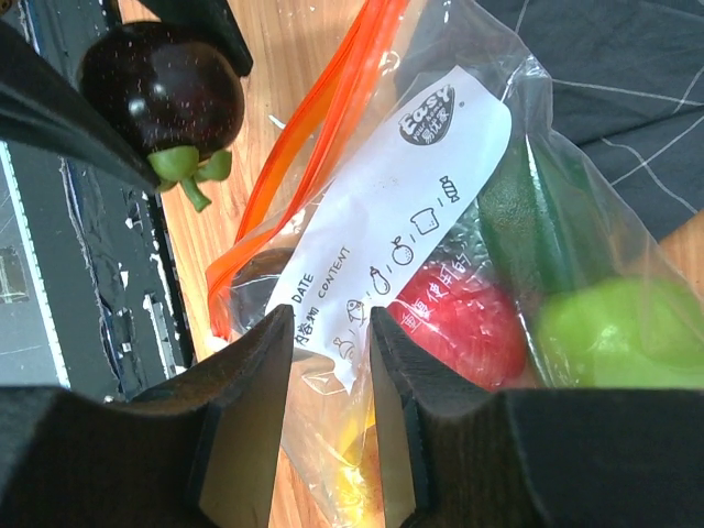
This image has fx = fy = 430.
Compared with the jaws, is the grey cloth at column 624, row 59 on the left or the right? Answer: right
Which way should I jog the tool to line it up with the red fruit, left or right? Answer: right
